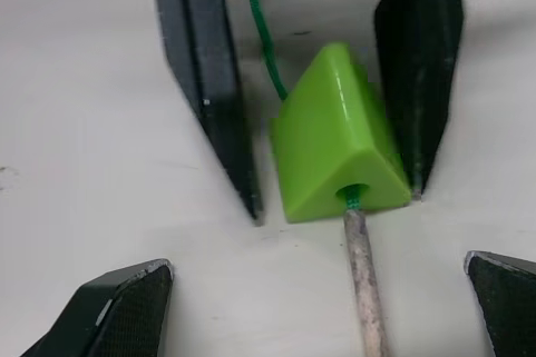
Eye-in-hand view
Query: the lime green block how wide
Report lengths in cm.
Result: 2.8 cm.
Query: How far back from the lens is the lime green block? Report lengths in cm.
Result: 9.0 cm.
